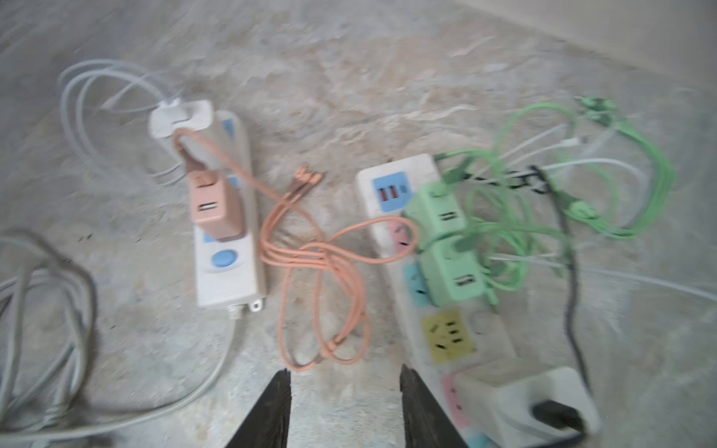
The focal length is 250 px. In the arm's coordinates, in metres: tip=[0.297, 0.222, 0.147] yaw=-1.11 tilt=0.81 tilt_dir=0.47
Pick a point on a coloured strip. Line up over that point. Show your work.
Coloured strip: at (446, 333)
Going straight down, the gripper lands at: (343, 357)
Offset right in the image: about 0.084 m
Offset up in the image: about 0.019 m
Image right, in the arm's axes = (cos(yaw), sin(yaw)) = (cos(-1.11), sin(-1.11)) = (0.445, -0.896)
Image up, in the arm's axes = (-sin(yaw), cos(yaw)) = (0.896, 0.445)
Move = offset right * image right + offset up * image up = 0.084 * (0.445, -0.896) + 0.019 * (0.896, 0.445) = (0.054, -0.067) m
New position = tip + move = (0.297, 0.222) + (0.054, -0.067) = (0.351, 0.155) m
Length of the move = sqrt(0.054^2 + (-0.067)^2) = 0.086 m
Already lined up (within 0.02 m)? 0.086 >= 0.02, so no
